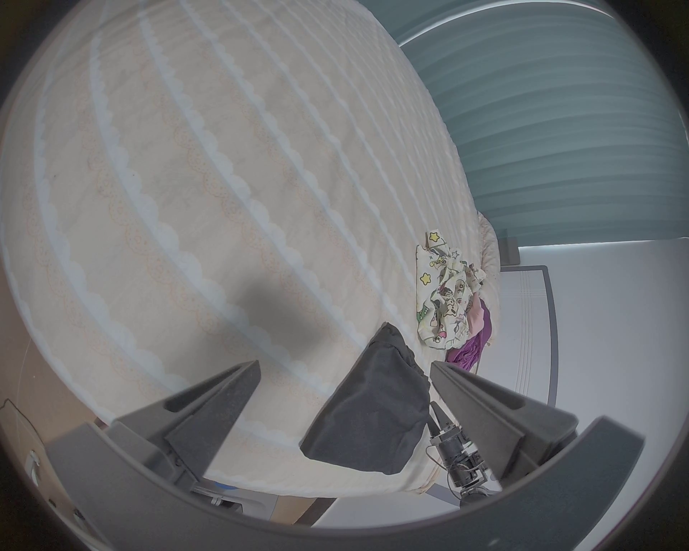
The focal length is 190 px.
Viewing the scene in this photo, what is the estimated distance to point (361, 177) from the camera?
25.4 cm

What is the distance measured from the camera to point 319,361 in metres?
0.196

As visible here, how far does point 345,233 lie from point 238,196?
0.127 metres

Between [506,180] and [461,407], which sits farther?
[506,180]

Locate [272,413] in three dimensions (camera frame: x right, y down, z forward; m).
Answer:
(-0.073, 0.139, 0.153)

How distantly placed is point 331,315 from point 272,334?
0.071 m

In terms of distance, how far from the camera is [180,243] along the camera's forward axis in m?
0.113

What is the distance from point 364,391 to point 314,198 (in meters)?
0.239

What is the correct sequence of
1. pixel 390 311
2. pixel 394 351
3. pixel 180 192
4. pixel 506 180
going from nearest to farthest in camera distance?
pixel 180 192 → pixel 394 351 → pixel 390 311 → pixel 506 180

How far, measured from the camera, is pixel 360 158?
25.6 centimetres

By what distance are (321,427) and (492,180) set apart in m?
1.683

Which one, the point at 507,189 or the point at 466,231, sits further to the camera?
the point at 507,189

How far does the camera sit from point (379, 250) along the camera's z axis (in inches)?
10.72

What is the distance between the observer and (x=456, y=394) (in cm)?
6.5

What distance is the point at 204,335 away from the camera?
0.401 ft

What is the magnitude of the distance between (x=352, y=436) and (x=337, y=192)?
319 millimetres

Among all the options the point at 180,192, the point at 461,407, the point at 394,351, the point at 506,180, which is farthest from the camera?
the point at 506,180

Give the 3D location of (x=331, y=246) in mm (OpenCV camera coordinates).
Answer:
(-15, -33, 213)

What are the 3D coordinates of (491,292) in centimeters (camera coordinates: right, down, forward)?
(67.2, 7.8, 71.5)

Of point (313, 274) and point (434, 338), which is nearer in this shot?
point (313, 274)

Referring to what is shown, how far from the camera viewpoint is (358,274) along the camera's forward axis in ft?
0.789

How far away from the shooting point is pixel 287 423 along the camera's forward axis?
16.2 cm

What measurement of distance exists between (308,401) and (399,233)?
28.8 cm
